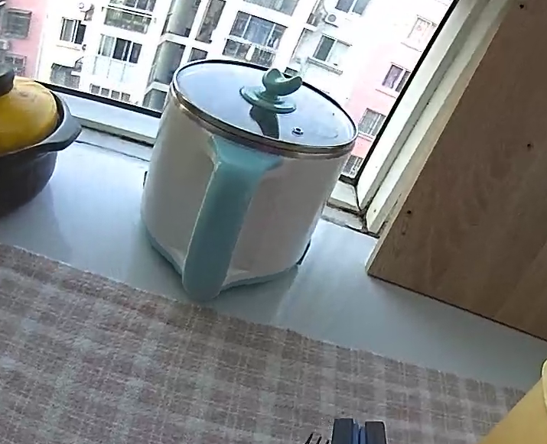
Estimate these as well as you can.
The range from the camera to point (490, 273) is 49.4 cm.
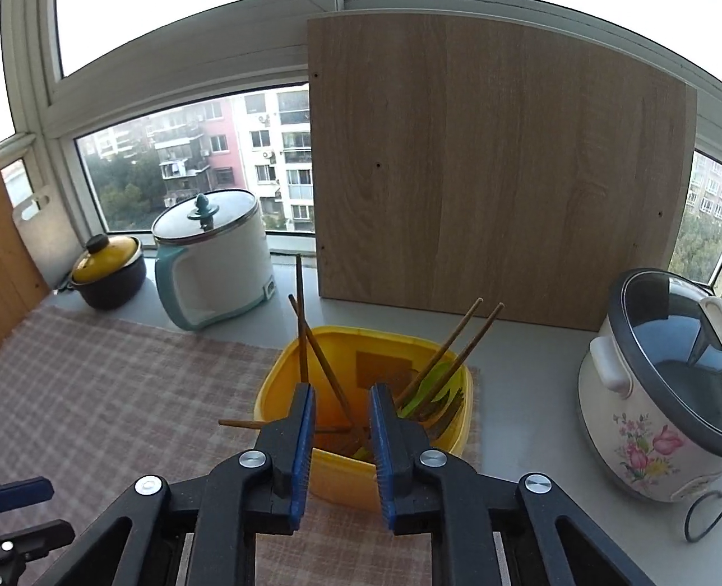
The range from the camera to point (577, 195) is 37.3 cm.
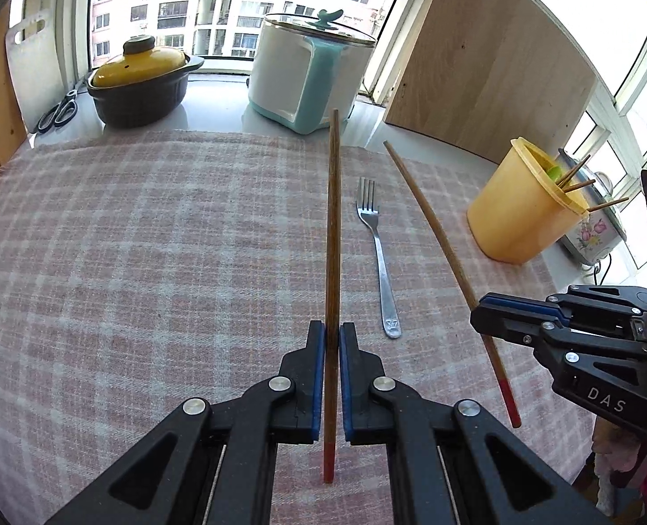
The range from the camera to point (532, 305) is 12.0 cm.
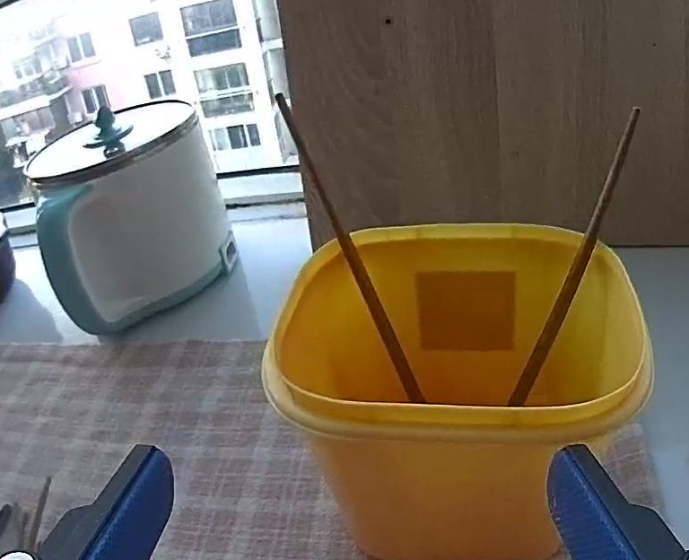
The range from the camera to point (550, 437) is 15.8 cm.
